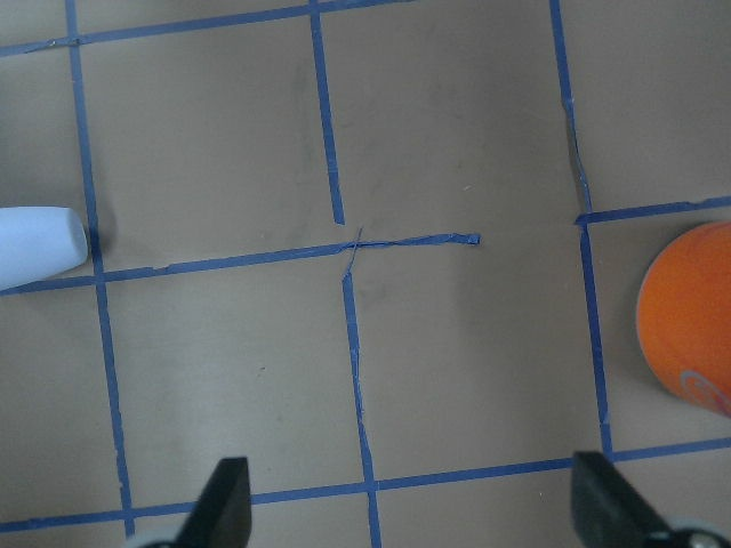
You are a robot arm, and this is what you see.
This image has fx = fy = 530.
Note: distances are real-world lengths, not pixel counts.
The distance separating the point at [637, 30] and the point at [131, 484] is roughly 684 millimetres.
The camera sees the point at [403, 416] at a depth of 531 millimetres.
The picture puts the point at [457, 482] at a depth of 531 millimetres.
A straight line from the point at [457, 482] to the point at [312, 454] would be 149 millimetres long.
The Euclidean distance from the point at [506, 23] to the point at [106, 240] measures 456 millimetres.
